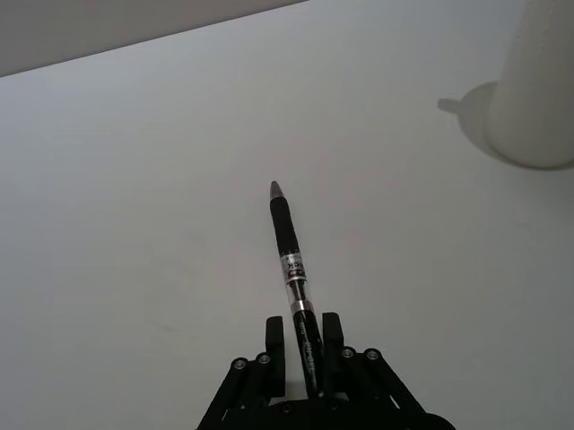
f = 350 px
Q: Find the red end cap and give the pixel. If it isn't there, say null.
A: null
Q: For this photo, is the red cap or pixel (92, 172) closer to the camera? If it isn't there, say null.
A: null
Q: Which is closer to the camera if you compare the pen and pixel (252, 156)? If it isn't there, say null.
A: the pen
